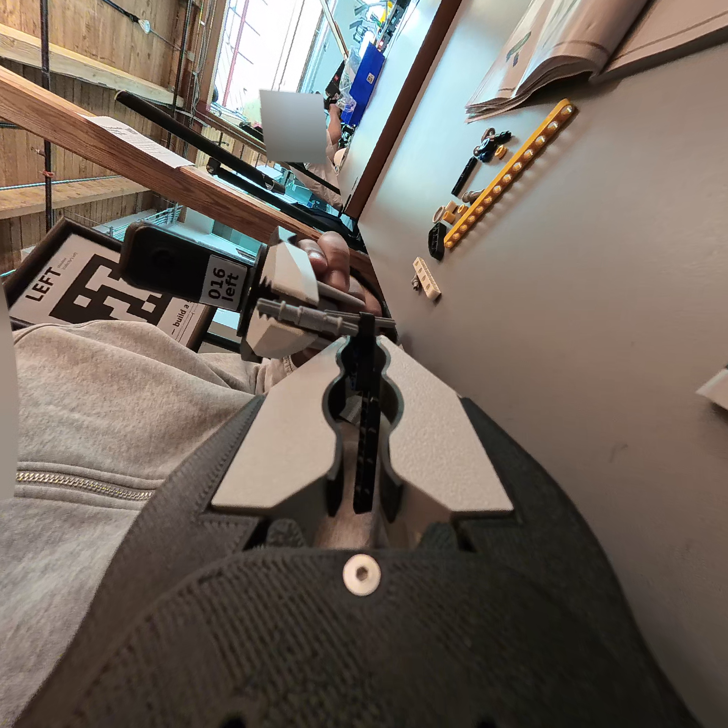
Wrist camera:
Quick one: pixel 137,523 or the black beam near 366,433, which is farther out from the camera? the black beam near 366,433
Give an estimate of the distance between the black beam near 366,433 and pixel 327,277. approximately 9.9 cm
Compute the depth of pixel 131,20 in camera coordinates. approximately 338.9 cm
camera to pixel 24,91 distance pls approximately 135.8 cm
